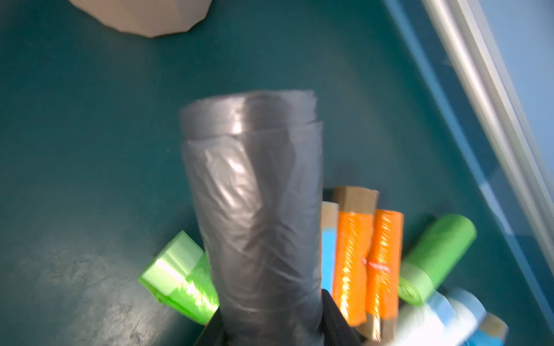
the gray roll at pixel x=252, y=159 distance from fingertips: 0.071 m
the green roll at pixel x=445, y=242 along-axis offset from the gripper tips: 0.142 m
